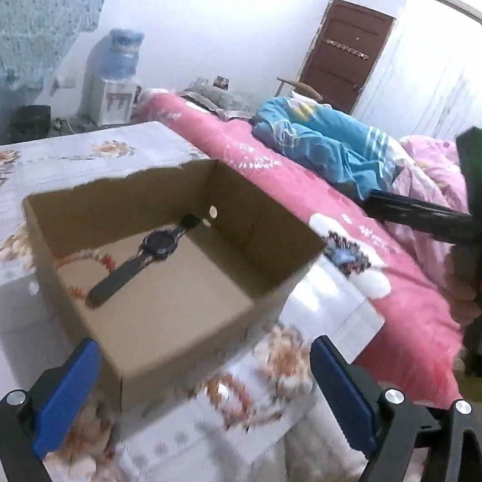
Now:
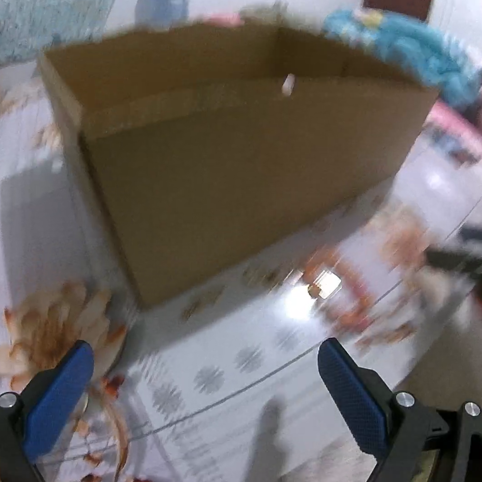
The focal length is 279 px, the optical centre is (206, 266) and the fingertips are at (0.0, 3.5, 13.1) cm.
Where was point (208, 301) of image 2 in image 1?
[156, 407]
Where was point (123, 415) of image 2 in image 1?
[117, 471]
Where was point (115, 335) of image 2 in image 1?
[105, 427]
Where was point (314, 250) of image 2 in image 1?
[216, 372]
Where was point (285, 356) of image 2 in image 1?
[200, 434]
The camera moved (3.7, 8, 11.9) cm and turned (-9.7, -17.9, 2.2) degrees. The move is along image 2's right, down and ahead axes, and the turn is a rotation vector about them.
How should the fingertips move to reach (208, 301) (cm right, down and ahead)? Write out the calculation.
In image 1: (156, 407)
Lens distortion: too large to triangulate
Depth ≈ 16.4 cm
Right of the camera = (x − centre x) × depth / focal length = (208 − 206) × 16.4 / 279 = 0.1 cm
Down from the camera = (y − centre y) × depth / focal length = (301 − 266) × 16.4 / 279 = 2.1 cm
Offset = (right, down, depth) − fingertips = (0.1, 2.1, 16.4) − (0.0, 3.5, 13.1) = (0.1, -1.4, 3.3) cm
Between the fingers? no
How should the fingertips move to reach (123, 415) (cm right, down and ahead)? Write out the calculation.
In image 1: (117, 471)
Lens distortion: too large to triangulate
Depth ≈ 12.5 cm
Right of the camera ≈ -4.3 cm
Down from the camera ≈ 7.7 cm
Offset = (right, down, depth) − fingertips = (-4.3, 7.7, 12.5) − (0.0, 3.5, 13.1) = (-4.3, 4.2, -0.6) cm
Between the fingers? no
